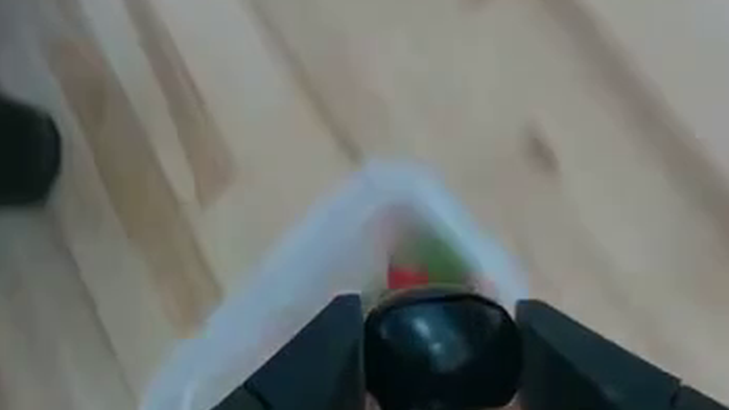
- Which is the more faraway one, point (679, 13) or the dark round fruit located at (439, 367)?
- Point (679, 13).
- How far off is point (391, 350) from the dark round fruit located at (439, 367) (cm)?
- Around 0.7 cm.
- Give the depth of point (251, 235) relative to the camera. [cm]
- Around 35.4 cm.
